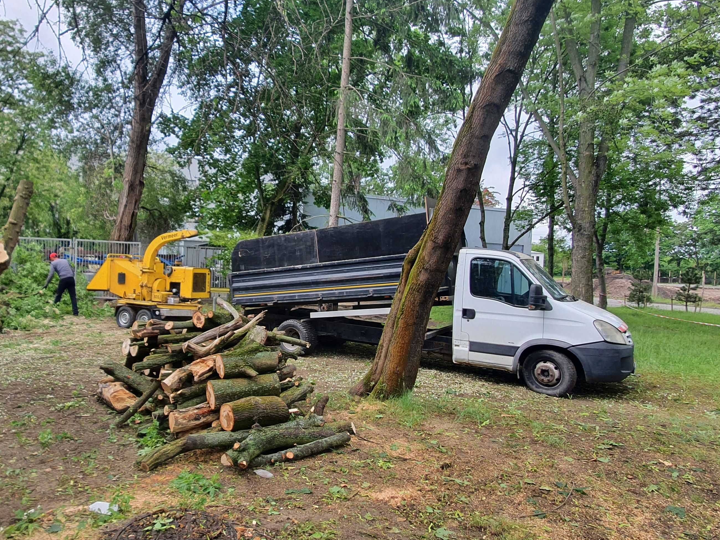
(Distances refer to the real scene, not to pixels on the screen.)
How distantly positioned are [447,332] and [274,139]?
4.66 m

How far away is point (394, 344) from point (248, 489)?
2.89 metres

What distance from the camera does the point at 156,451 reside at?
13.8 ft

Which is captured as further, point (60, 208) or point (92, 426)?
point (60, 208)

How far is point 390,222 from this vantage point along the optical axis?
919cm

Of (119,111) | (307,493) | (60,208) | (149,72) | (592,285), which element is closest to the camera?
(307,493)

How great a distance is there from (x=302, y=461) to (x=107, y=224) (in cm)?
2595

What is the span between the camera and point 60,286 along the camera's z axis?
12.8 meters

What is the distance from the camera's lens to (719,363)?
1128 centimetres

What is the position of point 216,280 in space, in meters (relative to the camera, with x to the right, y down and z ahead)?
(-6.02, 0.44, 21.68)

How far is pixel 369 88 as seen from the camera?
52.3 ft

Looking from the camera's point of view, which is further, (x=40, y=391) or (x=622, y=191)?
(x=622, y=191)

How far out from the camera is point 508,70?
19.7ft

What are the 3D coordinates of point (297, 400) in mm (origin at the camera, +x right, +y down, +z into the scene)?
(-678, 1358, 5570)

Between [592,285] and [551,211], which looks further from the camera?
[551,211]

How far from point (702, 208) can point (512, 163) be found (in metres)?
8.27

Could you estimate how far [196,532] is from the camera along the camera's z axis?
3.10m

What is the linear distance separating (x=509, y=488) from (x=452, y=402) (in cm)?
255

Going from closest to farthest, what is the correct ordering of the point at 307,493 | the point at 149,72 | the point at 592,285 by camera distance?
the point at 307,493
the point at 149,72
the point at 592,285

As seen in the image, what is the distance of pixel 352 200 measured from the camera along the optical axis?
66.6ft

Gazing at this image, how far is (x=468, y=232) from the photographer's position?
41312 millimetres

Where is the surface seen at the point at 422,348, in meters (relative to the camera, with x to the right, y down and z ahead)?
(0.72, 0.99, 6.99)

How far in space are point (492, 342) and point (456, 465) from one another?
3.93 meters
